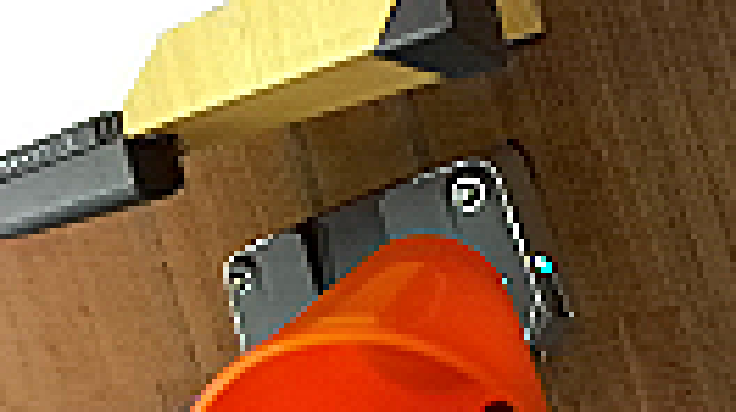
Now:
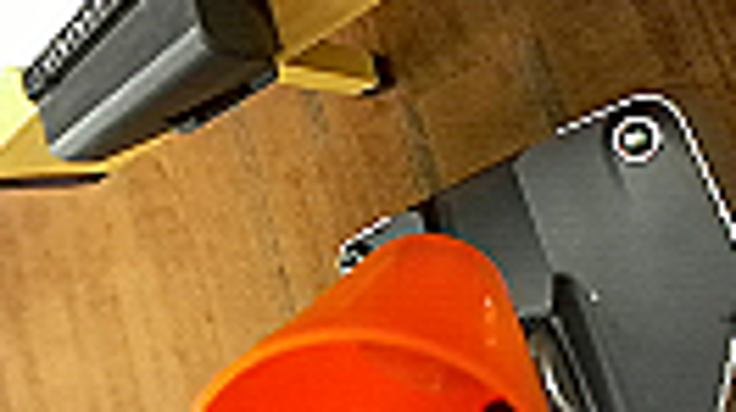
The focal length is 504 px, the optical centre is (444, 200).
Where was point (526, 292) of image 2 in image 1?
hidden
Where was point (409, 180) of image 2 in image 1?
[292, 193]
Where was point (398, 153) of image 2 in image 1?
[282, 166]
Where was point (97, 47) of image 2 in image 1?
[38, 174]
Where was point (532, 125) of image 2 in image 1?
[400, 153]
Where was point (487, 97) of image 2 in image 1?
[364, 125]
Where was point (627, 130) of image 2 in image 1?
[461, 187]
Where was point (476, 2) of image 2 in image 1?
hidden
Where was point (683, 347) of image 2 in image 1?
hidden
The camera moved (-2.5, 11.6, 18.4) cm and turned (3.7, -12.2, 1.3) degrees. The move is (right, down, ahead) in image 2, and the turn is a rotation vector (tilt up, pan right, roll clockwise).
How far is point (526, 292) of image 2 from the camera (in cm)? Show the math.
Same point in image 1: hidden, so can't triangulate
Estimated depth: about 71.1 cm
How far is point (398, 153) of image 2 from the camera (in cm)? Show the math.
Same point in image 1: (282, 166)
Lens distortion: small
With the camera's turn undone = (282, 166) rotated by (-3.7, 12.2, -1.3) degrees = (394, 202)
Shift in y = 202 - 153 = 49 px
Pixels from centre = 202 - 200 = 2 px
Depth = (focal length * move down - pixels from centre * move ahead) / shift = (504 * 11.6 - 2 * 18.4) / 49 = (5846.4 - 36.8) / 49 = 5809.6 / 49 = 118.6 cm
